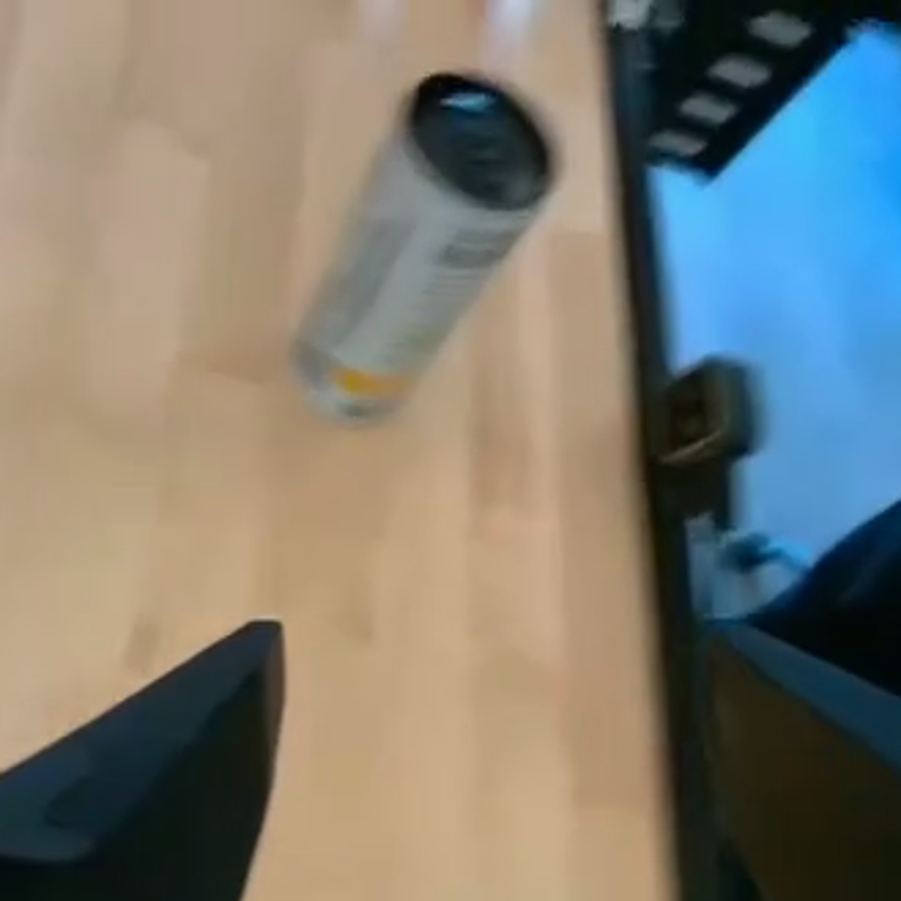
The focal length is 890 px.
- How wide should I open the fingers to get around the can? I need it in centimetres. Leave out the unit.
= 5.1
